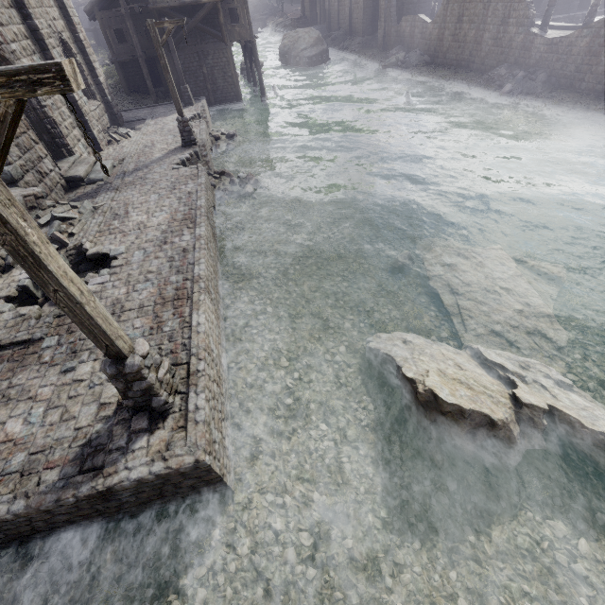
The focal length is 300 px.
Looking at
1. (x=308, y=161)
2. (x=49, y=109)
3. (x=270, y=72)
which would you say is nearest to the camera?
(x=49, y=109)

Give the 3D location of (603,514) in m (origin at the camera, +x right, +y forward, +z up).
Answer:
(5.35, 5.38, -3.77)

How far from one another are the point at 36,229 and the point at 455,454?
7760 mm

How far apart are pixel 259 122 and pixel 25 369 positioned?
24380 mm

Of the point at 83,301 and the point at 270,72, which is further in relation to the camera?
the point at 270,72

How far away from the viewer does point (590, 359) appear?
24.9 ft

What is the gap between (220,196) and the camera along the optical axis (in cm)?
1441

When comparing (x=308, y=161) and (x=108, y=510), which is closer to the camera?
(x=108, y=510)

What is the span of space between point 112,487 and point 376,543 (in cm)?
440

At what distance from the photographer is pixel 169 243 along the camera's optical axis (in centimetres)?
923

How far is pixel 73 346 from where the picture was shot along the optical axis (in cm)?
662

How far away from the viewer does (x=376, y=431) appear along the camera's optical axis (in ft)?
21.7

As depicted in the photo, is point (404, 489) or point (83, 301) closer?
point (83, 301)

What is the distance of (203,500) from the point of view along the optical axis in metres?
5.71

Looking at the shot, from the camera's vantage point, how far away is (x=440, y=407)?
562 centimetres

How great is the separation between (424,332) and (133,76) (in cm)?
3615

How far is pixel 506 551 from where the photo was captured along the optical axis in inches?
201

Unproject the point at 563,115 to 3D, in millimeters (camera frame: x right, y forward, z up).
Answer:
(15715, 18188, 11225)

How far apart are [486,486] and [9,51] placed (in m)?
20.3

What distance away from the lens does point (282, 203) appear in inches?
563

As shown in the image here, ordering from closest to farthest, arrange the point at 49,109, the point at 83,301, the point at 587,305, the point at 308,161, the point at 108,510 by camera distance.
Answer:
1. the point at 83,301
2. the point at 108,510
3. the point at 587,305
4. the point at 49,109
5. the point at 308,161

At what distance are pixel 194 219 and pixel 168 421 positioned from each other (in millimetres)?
7030

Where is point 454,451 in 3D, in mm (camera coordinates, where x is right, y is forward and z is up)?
(3103, 6188, -3045)
